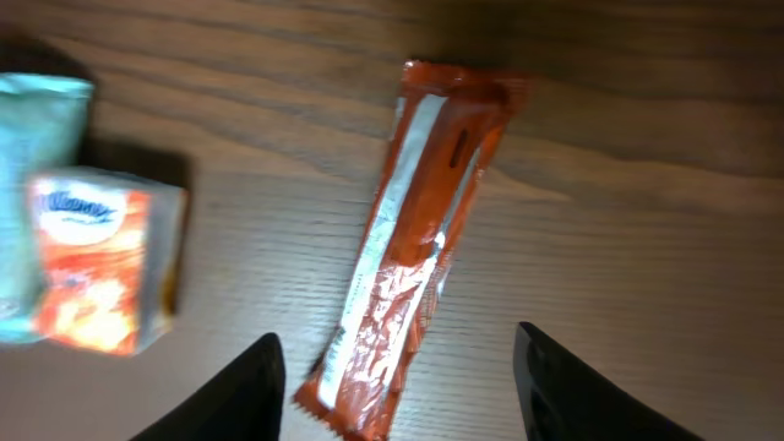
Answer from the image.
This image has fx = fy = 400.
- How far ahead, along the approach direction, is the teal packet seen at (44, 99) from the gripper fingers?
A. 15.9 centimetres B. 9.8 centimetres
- B
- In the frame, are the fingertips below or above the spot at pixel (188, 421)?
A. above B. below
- A
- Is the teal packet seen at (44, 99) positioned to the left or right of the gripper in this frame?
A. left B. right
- A
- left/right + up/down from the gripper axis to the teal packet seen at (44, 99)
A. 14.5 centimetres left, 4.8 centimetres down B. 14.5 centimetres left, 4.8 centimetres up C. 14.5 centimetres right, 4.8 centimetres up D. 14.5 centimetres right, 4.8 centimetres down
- B
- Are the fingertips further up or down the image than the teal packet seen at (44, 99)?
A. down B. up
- A
